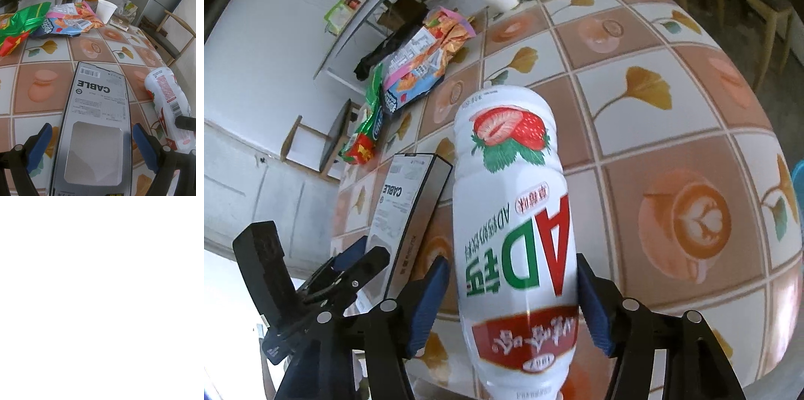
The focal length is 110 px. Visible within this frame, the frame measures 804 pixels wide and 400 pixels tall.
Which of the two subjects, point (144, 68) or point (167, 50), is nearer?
point (144, 68)

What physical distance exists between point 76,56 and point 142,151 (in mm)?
196

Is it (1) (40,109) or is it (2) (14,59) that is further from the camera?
(2) (14,59)

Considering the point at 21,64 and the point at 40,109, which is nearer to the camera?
the point at 40,109

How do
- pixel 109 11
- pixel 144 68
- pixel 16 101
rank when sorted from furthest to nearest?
pixel 109 11, pixel 144 68, pixel 16 101

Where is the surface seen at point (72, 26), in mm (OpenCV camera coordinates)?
(-59, -176, 233)

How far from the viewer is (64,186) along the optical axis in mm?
77

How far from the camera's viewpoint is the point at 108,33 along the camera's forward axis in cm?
31.1

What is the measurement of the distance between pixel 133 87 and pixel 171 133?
4.45 inches

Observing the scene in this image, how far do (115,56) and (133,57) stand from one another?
6.1 cm

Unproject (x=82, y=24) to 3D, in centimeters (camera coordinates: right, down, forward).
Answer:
(-3.7, -18.4, 23.9)

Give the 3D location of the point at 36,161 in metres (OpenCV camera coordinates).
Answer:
(-0.045, 0.048, 0.065)

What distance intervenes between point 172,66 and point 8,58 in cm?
160.8

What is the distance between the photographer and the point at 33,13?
163 mm

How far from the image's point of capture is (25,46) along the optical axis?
0.183 meters

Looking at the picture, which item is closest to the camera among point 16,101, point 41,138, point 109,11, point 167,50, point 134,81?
point 41,138

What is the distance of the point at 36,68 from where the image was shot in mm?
165

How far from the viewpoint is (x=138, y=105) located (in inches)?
7.58

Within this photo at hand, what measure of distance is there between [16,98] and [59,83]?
0.071 metres

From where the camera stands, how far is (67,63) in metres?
0.191

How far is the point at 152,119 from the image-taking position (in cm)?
18.6

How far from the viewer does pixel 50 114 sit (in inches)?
5.34

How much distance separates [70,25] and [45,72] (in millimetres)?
155
